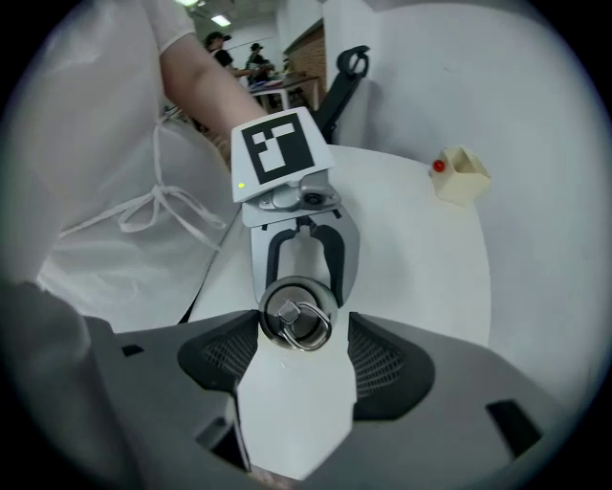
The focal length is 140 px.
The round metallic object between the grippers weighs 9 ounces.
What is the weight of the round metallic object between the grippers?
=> The round metallic object weighs 9 ounces.
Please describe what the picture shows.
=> The picture shows a wide-angle view over a white table, where a grey and white gripper with dark fingers reaches towards a round metallic object, with a person in white clothing on the left and other people in the background.
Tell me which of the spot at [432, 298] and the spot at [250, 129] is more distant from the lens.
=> spot at [432, 298]
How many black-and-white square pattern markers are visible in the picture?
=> There is one black-and-white square pattern marker visible.
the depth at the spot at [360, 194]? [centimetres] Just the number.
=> 31.2
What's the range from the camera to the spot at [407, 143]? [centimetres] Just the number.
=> 58.7
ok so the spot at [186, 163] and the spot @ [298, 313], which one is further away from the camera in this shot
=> spot at [186, 163]
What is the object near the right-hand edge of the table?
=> It is a small, cream-coloured, open-topped container with a round red item at its left side.
